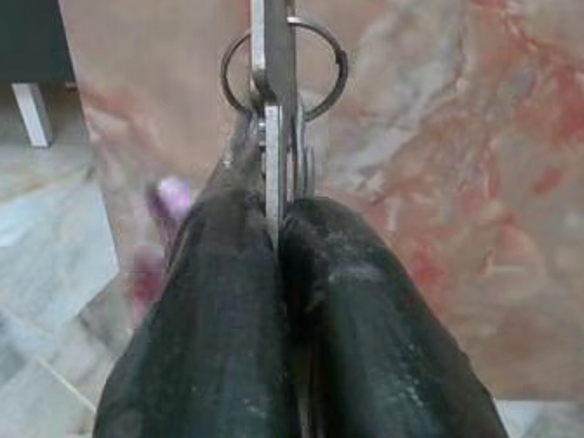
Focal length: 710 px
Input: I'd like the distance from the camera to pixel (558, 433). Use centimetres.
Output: 96.6 centimetres.
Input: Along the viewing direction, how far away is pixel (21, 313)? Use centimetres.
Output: 113.0 centimetres.
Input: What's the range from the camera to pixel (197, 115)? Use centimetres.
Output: 52.4 centimetres.
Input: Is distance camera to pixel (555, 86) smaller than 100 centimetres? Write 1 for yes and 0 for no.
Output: 1
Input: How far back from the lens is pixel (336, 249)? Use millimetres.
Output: 74 millimetres.
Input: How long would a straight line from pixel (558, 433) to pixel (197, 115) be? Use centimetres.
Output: 70.7 centimetres.
